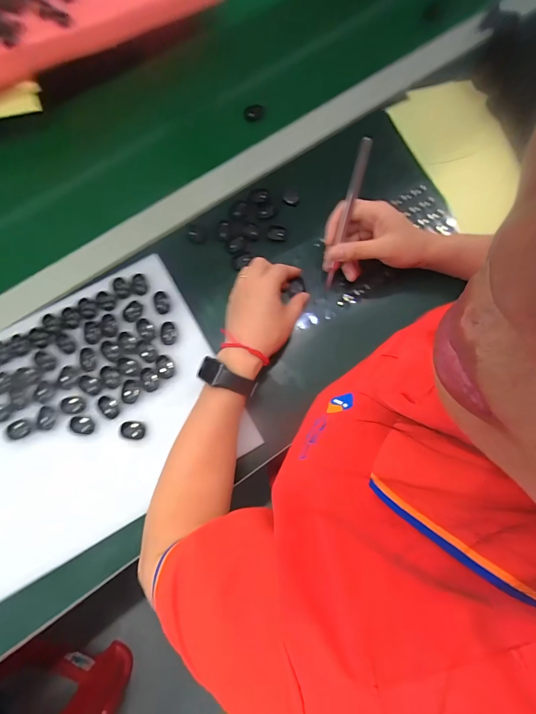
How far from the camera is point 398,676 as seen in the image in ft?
0.419

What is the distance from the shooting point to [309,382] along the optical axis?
0.405m

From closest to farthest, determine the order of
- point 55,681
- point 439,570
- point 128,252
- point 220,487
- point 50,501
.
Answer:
point 439,570 → point 220,487 → point 50,501 → point 128,252 → point 55,681

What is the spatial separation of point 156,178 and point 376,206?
25.25 inches

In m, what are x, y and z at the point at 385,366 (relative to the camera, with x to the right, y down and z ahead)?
(0.103, 0.009, 0.297)

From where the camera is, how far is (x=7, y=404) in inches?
14.55

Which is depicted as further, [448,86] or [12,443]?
[448,86]

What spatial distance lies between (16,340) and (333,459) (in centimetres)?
37.4

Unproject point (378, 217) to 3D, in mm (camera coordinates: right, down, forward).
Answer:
(120, -152, 368)

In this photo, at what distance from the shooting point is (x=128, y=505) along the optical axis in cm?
35.5

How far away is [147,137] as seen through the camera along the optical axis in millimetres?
698

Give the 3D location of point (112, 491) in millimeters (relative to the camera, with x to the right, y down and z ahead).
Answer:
(-164, 142, 356)

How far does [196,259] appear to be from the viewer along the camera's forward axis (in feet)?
1.374

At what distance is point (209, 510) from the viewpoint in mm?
305

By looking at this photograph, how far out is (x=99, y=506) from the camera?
13.88 inches

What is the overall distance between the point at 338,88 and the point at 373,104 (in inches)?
30.34

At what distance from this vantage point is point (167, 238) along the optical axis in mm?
425

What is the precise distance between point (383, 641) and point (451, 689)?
25 mm

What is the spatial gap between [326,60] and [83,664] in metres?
1.702

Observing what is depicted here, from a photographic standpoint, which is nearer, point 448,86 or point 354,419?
point 354,419

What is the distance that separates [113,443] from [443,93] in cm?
63.2

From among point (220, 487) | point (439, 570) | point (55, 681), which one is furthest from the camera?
point (55, 681)

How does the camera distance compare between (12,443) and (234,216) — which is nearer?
(12,443)
